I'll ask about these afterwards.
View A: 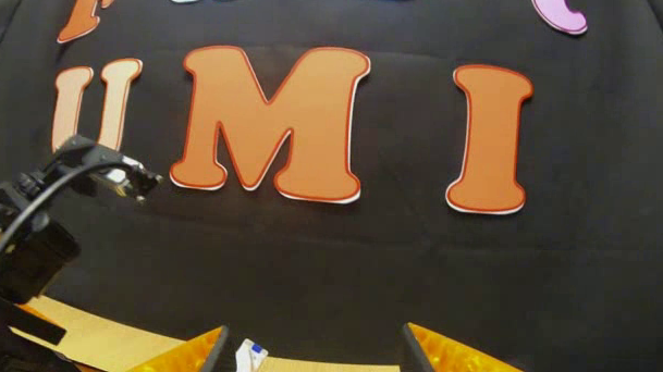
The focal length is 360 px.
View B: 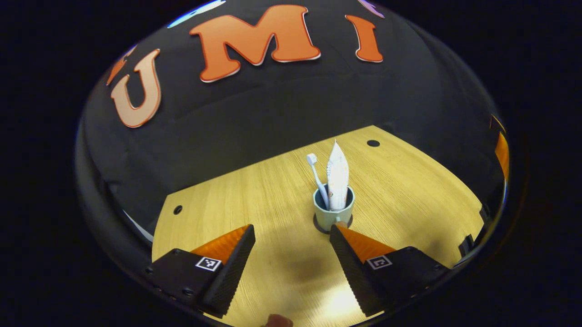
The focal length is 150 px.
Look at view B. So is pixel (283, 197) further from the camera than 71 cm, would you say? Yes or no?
no
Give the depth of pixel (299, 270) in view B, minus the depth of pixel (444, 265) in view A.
-33.0 cm
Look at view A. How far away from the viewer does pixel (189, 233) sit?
around 61.2 cm
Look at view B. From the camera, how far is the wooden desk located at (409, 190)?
around 33.6 cm
